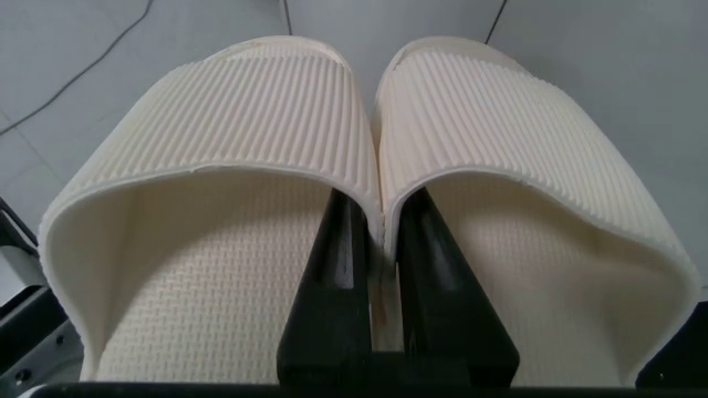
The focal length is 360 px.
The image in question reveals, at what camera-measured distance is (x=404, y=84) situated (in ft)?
0.459

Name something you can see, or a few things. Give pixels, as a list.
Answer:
- white slippers (266, 144)
